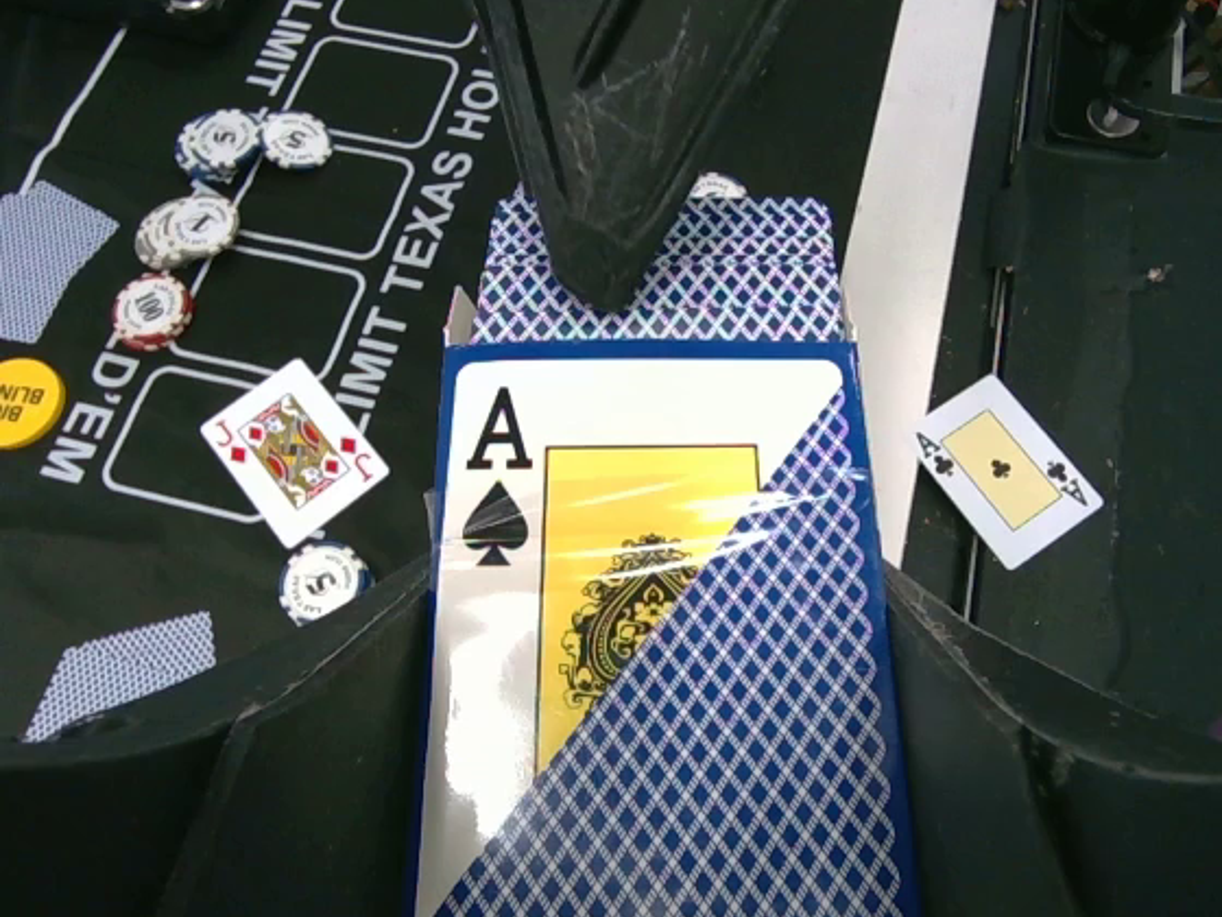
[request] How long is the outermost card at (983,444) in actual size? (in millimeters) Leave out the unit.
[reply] 87
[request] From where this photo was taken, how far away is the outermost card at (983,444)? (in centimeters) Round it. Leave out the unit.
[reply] 44
